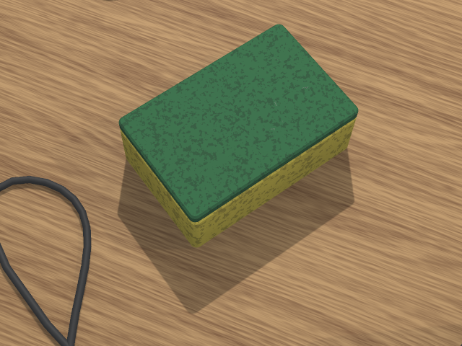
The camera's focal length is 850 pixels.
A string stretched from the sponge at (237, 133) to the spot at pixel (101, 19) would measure 13.0 centimeters.
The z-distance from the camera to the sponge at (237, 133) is 41.7 centimeters.
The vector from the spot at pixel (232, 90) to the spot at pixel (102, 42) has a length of 10.0 centimeters.
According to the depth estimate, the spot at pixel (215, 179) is 40.6 centimeters from the camera.
